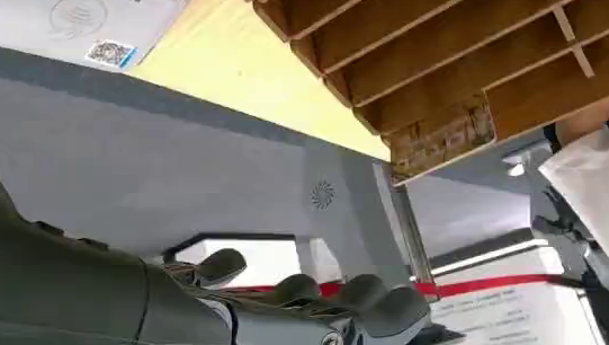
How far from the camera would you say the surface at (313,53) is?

It's 23.0 cm away.

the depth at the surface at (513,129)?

Close to 24.8 cm.

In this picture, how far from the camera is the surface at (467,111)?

The surface at (467,111) sits about 23.4 cm away.

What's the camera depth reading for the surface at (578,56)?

About 21.7 cm.

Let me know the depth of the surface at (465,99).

Looks like 23.7 cm.

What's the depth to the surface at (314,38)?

Around 23.3 cm.

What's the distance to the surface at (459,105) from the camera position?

Roughly 23.8 cm.

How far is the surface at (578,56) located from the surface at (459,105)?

Around 5.5 cm.

